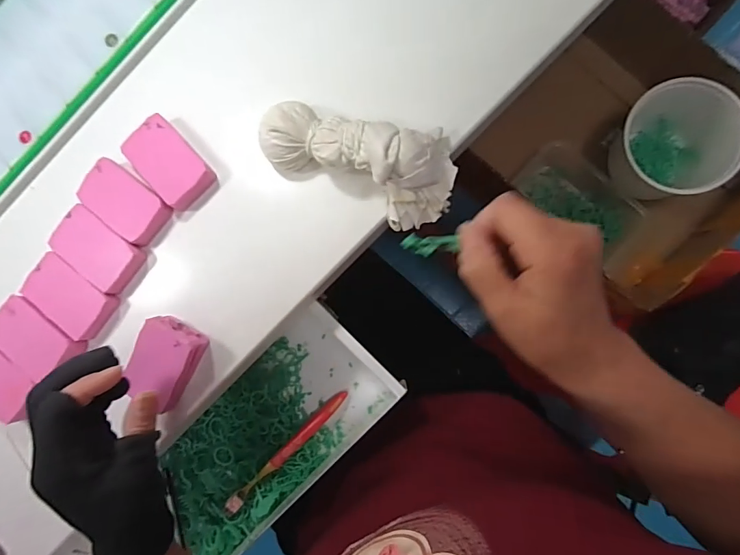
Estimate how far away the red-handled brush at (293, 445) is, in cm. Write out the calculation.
Edges: (347, 390), (225, 513)
True size across the line of sight ≈ 18.6 cm
Apparent size = √((347 − 225)² + (513 − 390)²) = 173 px
Focal length ≈ 410 px
Distance from the camera = focal length × true size / apparent size = 410 × 18.6 / 173 = 44.1 cm
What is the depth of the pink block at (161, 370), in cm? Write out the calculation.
Edges: (176, 317), (132, 396)
True size across the line of sight ≈ 7.4 cm
Apparent size = √((176 − 132)² + (396 − 317)²) = 90 px
Distance from the camera = focal length × true size / apparent size = 410 × 7.4 / 90 = 33.7 cm
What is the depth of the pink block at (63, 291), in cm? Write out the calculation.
Edges: (29, 274), (104, 327)
True size across the line of sight ≈ 7.9 cm
Apparent size = √((104 − 29)² + (327 − 274)²) = 92 px
Distance from the camera = focal length × true size / apparent size = 410 × 7.9 / 92 = 35.2 cm
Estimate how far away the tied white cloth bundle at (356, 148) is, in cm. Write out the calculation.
Edges: (258, 138), (456, 176)
True size across the line of sight ≈ 15.5 cm
Apparent size = √((456 − 258)² + (176 − 138)²) = 202 px
Distance from the camera = focal length × true size / apparent size = 410 × 15.5 / 202 = 31.5 cm
